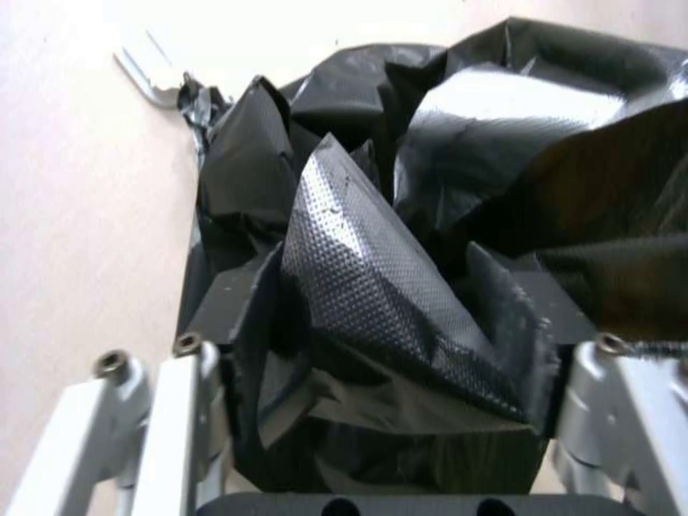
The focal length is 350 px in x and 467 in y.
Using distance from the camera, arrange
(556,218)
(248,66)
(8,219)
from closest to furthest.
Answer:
1. (556,218)
2. (8,219)
3. (248,66)

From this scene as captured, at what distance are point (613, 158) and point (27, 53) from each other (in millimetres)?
346

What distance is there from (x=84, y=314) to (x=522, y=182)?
0.279 m

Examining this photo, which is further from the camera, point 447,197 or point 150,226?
point 150,226

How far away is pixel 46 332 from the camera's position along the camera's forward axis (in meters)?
0.233

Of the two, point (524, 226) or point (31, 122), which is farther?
point (31, 122)

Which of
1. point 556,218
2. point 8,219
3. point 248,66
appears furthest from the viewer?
point 248,66

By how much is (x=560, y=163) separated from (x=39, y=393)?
1.028 ft

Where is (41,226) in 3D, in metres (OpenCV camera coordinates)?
(-0.206, -0.017, 0.235)

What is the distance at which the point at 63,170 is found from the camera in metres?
0.243

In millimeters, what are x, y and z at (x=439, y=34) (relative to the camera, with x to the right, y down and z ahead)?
(125, -221, 456)

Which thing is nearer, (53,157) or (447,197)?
(447,197)

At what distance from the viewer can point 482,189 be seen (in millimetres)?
143

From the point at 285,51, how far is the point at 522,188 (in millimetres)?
273

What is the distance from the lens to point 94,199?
0.822 ft

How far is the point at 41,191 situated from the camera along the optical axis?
23.6 centimetres

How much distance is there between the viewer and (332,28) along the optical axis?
1.213 feet

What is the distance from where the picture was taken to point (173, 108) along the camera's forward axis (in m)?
0.281

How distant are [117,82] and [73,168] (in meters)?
0.059

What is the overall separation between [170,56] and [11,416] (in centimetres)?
22.0

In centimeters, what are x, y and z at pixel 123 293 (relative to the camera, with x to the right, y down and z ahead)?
(-16.3, 1.9, 25.6)

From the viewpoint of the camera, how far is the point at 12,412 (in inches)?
8.73

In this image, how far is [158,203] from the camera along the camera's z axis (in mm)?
271
